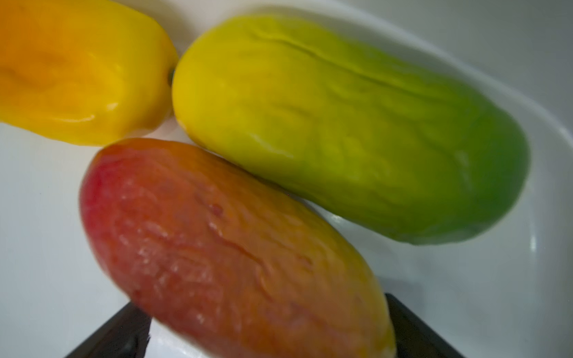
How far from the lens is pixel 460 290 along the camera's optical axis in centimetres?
11.3

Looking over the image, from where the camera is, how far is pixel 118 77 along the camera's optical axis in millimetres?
79

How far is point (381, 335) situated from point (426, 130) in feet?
0.190

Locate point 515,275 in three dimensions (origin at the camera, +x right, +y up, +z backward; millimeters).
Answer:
(99, -39, -112)

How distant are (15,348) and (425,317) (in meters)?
0.228

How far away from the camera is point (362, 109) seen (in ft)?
0.228

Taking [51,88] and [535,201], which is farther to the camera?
[535,201]

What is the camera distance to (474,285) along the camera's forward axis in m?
0.113

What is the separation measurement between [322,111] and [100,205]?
0.073m

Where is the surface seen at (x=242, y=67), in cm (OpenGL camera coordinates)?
(-1.4, 3.2, -7.0)

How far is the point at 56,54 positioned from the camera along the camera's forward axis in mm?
74

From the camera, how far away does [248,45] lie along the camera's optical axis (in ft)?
0.234

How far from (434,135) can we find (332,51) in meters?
0.038

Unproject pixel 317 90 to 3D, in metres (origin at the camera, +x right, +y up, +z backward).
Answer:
(0.009, 0.025, -0.069)

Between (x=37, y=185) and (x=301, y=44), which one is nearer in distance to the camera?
(x=301, y=44)

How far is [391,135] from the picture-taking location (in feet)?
0.230

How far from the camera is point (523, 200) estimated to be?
0.111m

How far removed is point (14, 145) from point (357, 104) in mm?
193

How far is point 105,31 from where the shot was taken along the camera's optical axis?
0.246 ft

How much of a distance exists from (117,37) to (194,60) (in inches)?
1.24
